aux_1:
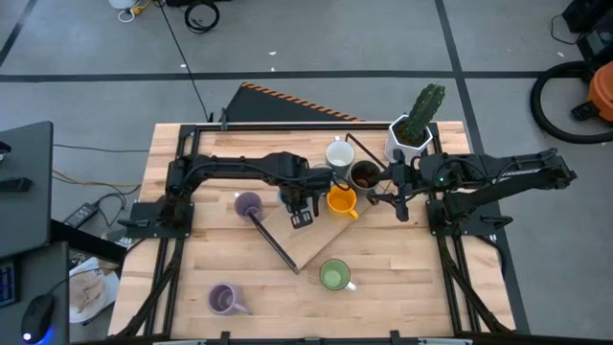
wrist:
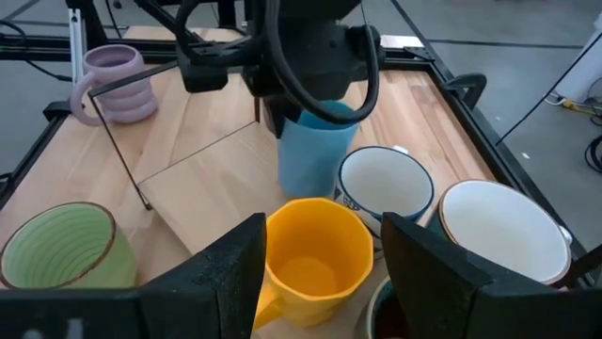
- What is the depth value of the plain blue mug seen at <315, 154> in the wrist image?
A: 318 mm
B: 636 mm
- A
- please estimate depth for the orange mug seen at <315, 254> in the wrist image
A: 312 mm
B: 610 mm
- A
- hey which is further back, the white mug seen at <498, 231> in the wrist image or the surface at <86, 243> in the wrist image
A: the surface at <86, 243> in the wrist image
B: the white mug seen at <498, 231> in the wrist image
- A
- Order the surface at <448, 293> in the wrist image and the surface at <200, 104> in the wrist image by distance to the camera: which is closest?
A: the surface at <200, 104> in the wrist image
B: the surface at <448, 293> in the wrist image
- B
